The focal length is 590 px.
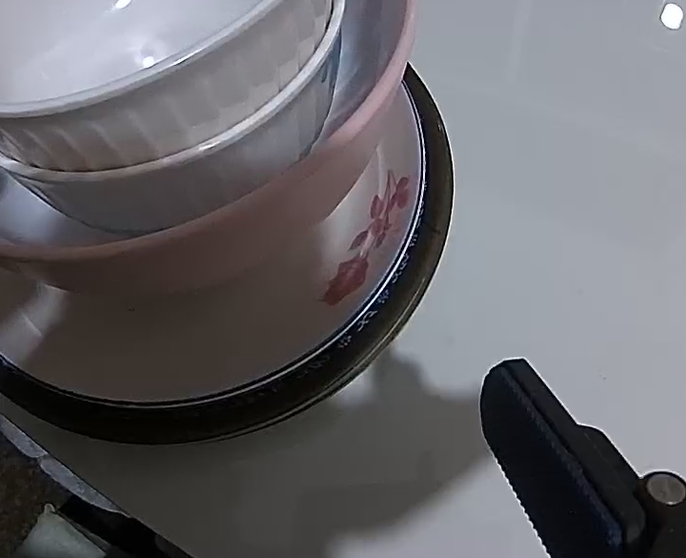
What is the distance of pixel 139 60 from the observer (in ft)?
0.577

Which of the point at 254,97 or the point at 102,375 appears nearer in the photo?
the point at 254,97

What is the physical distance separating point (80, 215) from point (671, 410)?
203 mm

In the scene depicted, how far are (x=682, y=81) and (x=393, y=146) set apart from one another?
169 mm

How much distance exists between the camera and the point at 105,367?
0.518 ft

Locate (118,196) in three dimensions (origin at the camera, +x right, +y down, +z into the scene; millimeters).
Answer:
(-49, -18, 120)

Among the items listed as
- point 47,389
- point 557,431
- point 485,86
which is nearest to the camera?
point 557,431

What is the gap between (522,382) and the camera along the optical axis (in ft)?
0.339

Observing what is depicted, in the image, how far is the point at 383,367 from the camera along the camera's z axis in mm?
199

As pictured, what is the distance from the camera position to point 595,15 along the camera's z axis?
26.2 centimetres

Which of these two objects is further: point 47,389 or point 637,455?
point 637,455

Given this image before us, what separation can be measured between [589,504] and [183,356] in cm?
11.8

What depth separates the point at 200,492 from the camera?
184mm

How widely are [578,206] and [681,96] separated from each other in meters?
0.092

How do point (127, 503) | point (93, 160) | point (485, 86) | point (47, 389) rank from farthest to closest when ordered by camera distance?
1. point (485, 86)
2. point (127, 503)
3. point (47, 389)
4. point (93, 160)

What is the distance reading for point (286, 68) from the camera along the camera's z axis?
0.380 feet

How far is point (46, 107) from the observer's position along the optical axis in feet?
0.307

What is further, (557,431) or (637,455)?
(637,455)

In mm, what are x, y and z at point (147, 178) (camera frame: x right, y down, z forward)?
(-41, -21, 116)

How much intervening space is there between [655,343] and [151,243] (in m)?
0.181

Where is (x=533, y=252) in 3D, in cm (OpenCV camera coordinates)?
(7.2, -0.8, 21.3)

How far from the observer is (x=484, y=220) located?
0.219 m

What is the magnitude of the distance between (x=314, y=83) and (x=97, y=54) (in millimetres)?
89
